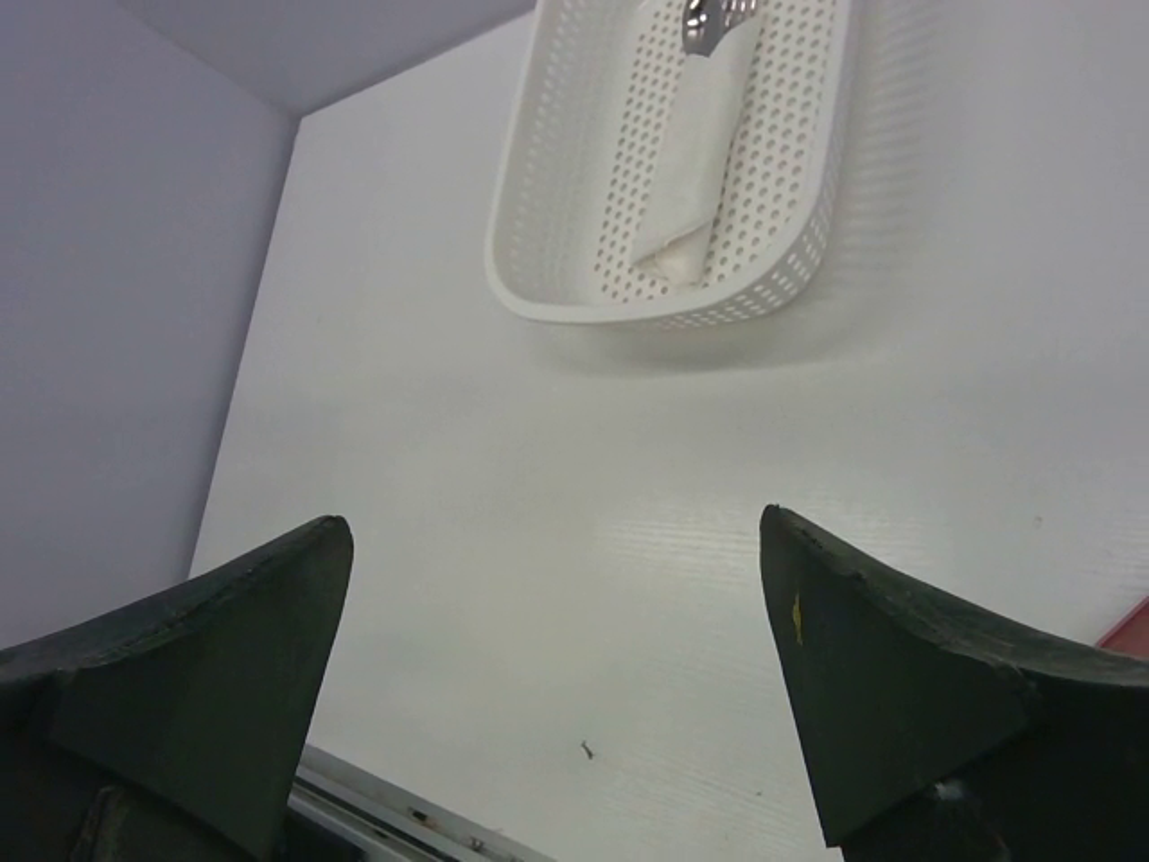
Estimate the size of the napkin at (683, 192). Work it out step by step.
Actual size ~ 17.6 cm
Edge pixels: (662, 278), (722, 39)
Apparent size = sqrt((722 - 662)**2 + (278 - 39)**2) = 246 px
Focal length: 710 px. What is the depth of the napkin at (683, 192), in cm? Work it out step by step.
Depth = focal length * actual size / apparent size = 710 * 17.6 / 246 = 50.8 cm
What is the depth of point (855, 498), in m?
0.40
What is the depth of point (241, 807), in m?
0.10
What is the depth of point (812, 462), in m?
0.41
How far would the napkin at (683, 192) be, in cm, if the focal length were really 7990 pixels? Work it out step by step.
Depth = focal length * actual size / apparent size = 7990 * 17.6 / 246 = 571.6 cm
